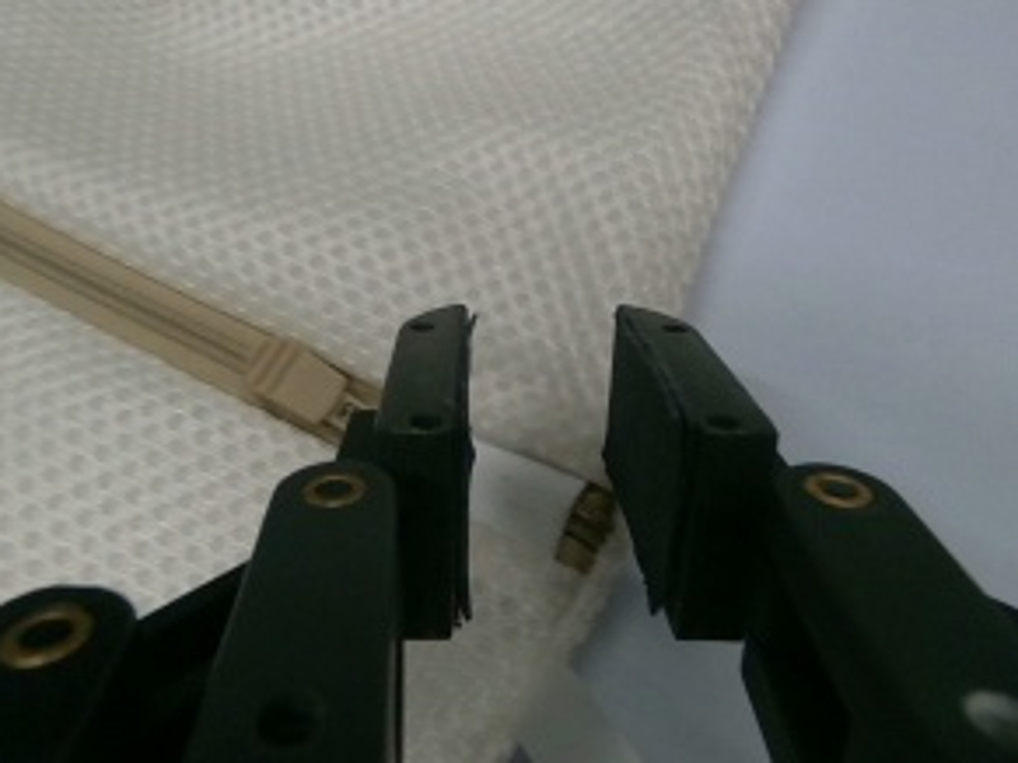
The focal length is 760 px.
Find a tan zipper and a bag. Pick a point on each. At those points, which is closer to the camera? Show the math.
Tan zipper: at (257, 365), depth ≈ 12.2 cm
Bag: at (243, 138), depth ≈ 15.9 cm
Compare the depths: 12.2 < 15.9
Answer: tan zipper
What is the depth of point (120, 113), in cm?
16.6
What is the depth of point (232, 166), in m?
0.152
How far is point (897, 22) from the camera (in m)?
0.171
